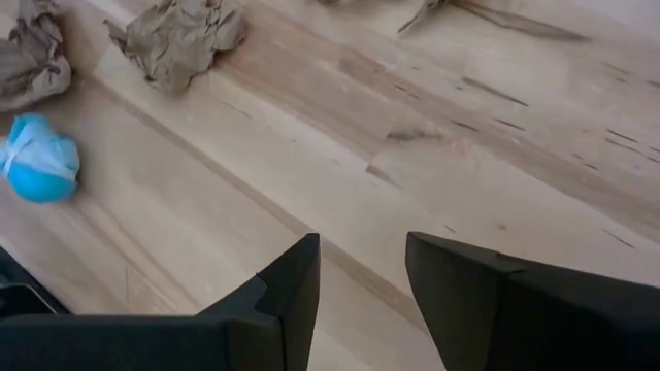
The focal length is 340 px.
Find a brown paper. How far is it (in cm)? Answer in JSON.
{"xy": [170, 41], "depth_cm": 21.5}
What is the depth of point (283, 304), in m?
0.065
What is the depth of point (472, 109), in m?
0.181
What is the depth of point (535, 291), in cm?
5.3
